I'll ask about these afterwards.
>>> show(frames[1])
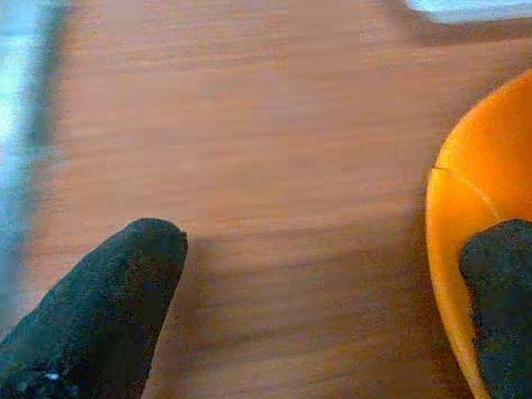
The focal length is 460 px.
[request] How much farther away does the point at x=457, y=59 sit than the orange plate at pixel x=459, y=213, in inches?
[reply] 2.4 inches
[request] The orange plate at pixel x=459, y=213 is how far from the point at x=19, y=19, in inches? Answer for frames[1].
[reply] 7.0 inches
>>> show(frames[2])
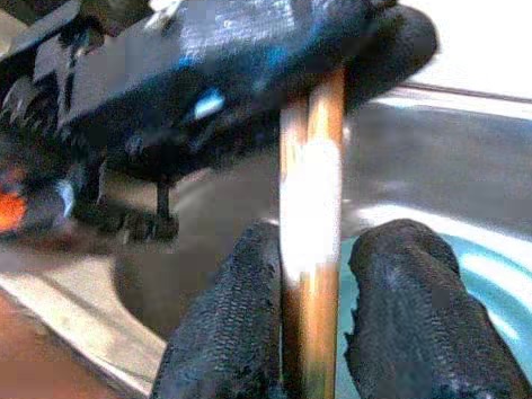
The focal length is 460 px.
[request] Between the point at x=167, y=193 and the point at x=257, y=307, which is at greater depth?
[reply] The point at x=167, y=193
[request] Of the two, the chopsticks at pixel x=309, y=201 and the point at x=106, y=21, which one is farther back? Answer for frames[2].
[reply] The point at x=106, y=21
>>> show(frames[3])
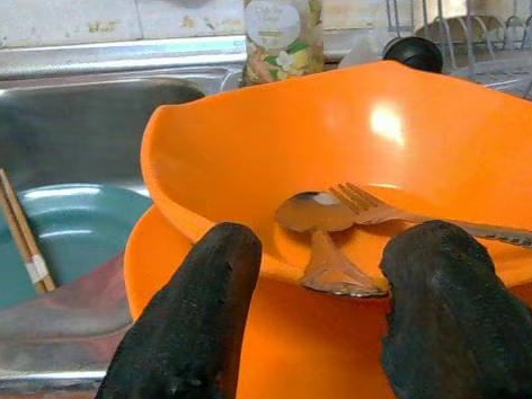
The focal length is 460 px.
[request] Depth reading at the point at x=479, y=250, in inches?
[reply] 3.4 inches
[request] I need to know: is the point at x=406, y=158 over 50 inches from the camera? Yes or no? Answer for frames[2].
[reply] No
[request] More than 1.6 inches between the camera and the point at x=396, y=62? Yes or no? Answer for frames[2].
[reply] Yes
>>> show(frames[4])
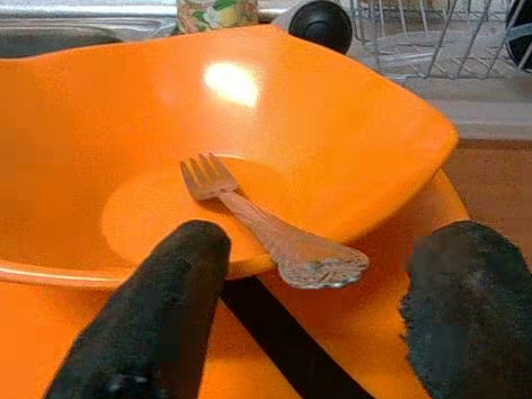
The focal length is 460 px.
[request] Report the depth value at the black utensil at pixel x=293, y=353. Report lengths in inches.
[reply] 6.3 inches
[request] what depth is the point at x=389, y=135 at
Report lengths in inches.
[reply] 7.4 inches
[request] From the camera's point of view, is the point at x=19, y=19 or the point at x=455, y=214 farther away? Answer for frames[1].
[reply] The point at x=19, y=19
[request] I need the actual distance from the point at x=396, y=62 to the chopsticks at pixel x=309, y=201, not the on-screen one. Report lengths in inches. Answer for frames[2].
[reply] 1.4 inches
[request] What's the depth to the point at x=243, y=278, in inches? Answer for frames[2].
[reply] 3.0 inches
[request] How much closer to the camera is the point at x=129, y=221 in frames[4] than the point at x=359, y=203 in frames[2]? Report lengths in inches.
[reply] 12.3 inches
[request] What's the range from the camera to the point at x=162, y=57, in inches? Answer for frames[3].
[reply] 21.9 inches
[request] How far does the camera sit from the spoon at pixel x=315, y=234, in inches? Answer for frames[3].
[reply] 8.3 inches
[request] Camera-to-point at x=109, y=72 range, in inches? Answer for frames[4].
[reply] 9.7 inches
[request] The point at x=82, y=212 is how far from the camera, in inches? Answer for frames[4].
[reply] 8.2 inches
